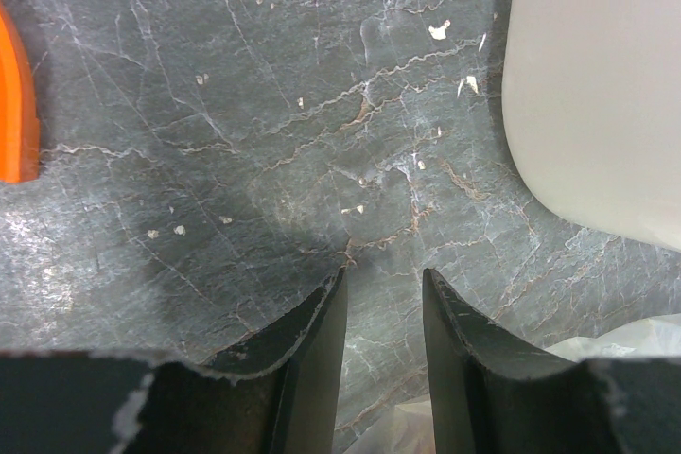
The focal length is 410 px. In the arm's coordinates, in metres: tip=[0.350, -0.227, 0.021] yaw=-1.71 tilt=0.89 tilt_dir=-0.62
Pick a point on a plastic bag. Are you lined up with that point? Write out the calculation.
Plastic bag: at (676, 335)
Spot straight below the gripper: (369, 273)
Offset right in the picture ~ 0.236 m
Offset up in the picture ~ -0.070 m
Picture right, in the arm's axes = (cos(yaw), sin(yaw)) = (cos(-1.71), sin(-1.71)) = (-0.139, -0.990)
Picture up, in the arm's axes = (-sin(yaw), cos(yaw)) = (0.990, -0.139)
Move = offset right * picture right + offset up * picture up = 0.236 * (-0.139, -0.990) + (-0.070) * (0.990, -0.139) = (-0.102, -0.224) m
New position = tip + move = (0.350, -0.227) + (-0.102, -0.224) = (0.248, -0.451) m
Distance to move = sqrt((-0.102)**2 + (-0.224)**2) = 0.246 m
Lined up (within 0.02 m)? 0.246 >= 0.02, so no
